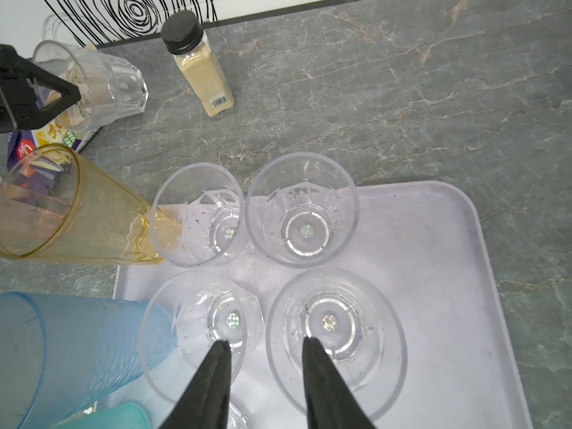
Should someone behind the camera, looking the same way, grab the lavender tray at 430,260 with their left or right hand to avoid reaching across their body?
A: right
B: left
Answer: A
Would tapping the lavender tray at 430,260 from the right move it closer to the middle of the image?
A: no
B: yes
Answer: B
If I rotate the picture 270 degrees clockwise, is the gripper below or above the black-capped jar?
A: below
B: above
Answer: B
